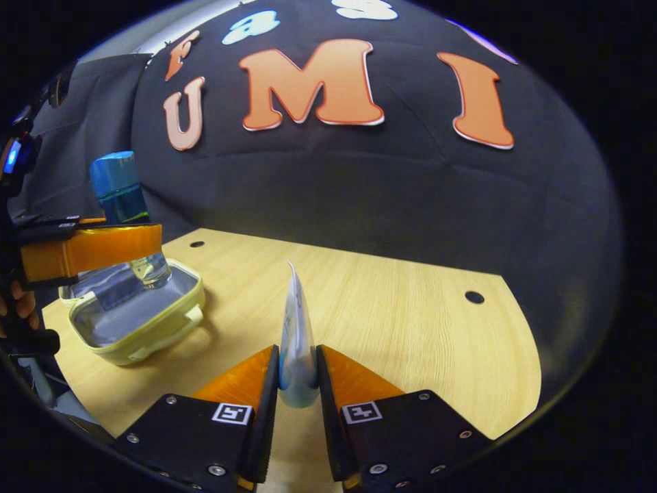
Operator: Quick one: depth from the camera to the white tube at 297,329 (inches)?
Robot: The camera is separated from the white tube at 297,329 by 4.3 in.
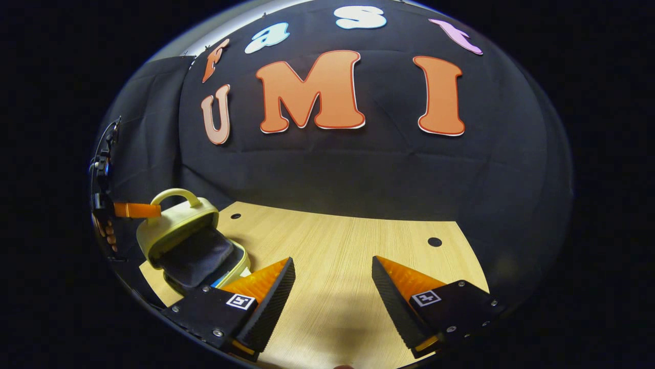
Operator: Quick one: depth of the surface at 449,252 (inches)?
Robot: The camera is separated from the surface at 449,252 by 14.9 in.
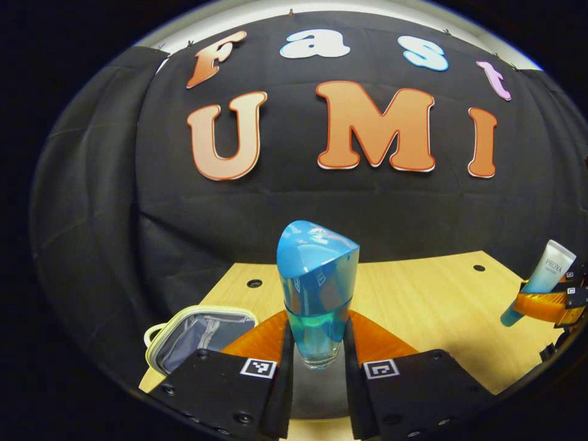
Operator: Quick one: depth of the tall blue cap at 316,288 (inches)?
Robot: The camera is separated from the tall blue cap at 316,288 by 3.2 in.
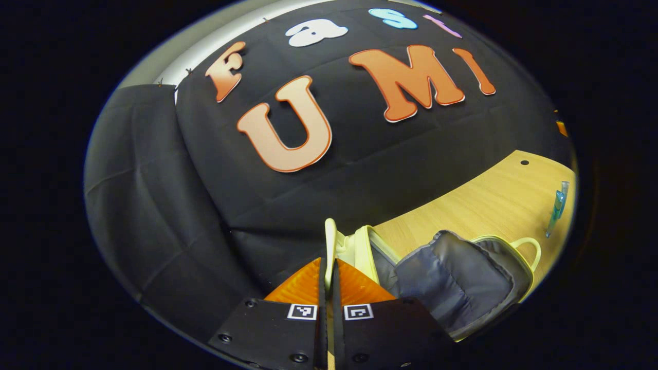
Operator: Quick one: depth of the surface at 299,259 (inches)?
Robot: The camera is separated from the surface at 299,259 by 29.7 in.
